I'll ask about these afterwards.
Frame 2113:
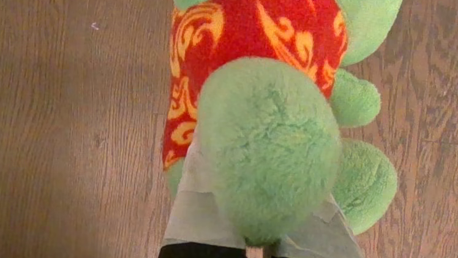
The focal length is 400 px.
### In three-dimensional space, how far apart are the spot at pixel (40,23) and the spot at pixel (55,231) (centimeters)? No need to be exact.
30 cm

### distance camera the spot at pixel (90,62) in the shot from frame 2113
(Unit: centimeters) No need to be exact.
55 cm

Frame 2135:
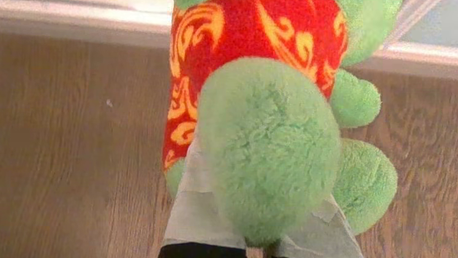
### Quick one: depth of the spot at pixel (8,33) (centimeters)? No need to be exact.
67 cm

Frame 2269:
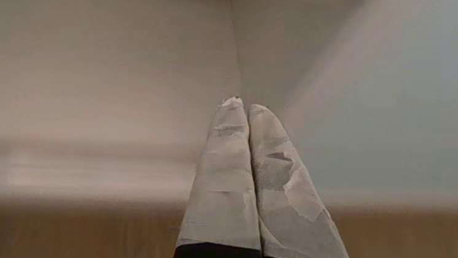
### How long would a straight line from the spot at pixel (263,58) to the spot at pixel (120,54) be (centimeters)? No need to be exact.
34 cm

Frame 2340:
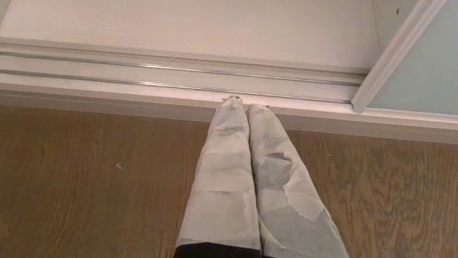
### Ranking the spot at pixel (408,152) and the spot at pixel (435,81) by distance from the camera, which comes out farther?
The spot at pixel (408,152)

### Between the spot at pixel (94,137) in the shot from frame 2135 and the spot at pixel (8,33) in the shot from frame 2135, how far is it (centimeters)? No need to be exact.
24 cm

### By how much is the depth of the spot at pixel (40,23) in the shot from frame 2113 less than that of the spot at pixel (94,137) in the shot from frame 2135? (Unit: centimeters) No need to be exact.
11 cm

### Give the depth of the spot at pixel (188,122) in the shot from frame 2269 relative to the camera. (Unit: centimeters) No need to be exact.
89 cm

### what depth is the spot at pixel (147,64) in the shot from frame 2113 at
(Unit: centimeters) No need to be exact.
56 cm

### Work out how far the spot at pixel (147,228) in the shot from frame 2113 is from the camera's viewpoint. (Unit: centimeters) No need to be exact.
57 cm

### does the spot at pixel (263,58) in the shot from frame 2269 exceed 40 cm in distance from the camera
Yes

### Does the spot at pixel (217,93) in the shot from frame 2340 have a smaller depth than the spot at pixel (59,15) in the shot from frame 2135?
No

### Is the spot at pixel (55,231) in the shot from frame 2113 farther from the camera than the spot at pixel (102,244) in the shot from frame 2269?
No

